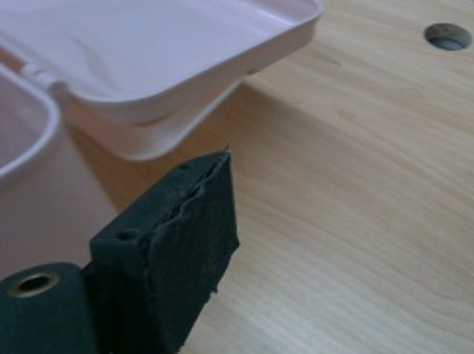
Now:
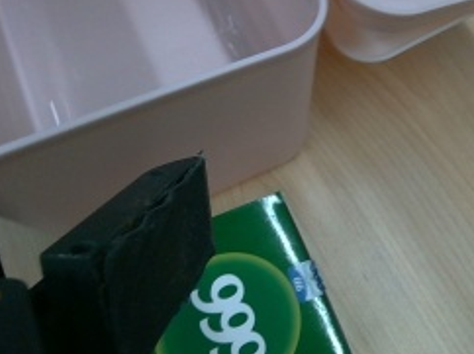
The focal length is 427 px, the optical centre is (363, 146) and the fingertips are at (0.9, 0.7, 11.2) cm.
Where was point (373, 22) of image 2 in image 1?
[130, 115]
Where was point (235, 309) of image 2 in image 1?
out of view
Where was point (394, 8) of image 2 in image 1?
[143, 93]
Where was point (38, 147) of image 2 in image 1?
out of view
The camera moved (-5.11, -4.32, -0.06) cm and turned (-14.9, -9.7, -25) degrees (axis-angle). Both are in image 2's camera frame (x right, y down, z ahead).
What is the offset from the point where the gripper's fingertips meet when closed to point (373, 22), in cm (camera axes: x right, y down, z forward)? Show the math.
Same point in image 1: (130, 115)
Lens distortion: small
With the camera's turn undone = (130, 115) rotated by (14.9, 9.7, 25) degrees = (259, -76)
Parallax in x = 259 − 373 = -114 px
Pixels from centre = 259 − 363 = -104 px
Depth = (focal length × move right − pixels from centre × move ahead) / parallax = (427 × (-5.11) − (-104) × (-0.06)) / (-114) = (-2181.97 − 6.24) / (-114) = -2188.21 / (-114) = 19.2 cm
Right of the camera = (x − centre x) × depth / focal length = (373 − 363) × 19.2 / 427 = 0.4 cm
Down from the camera = (y − centre y) × depth / focal length = (22 − 146) × 19.2 / 427 = -5.6 cm
Offset = (right, down, depth) − fingertips = (0.4, -5.6, 19.2) − (0.9, 0.7, 11.2) = (-0.5, -6.3, 8.0) cm
Is that point where the fingertips would close? no
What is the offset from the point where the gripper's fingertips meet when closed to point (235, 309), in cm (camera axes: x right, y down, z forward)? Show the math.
Same point in image 1: out of view, so can't triangulate
Depth ≈ 16.4 cm
Right of the camera = (x − centre x) × depth / focal length = (235 − 363) × 16.4 / 427 = -4.9 cm
Down from the camera = (y − centre y) × depth / focal length = (309 − 146) × 16.4 / 427 = 6.3 cm
Offset = (right, down, depth) − fingertips = (-4.9, 6.3, 16.4) − (0.9, 0.7, 11.2) = (-5.8, 5.6, 5.2) cm
Is that point where the fingertips would close? no
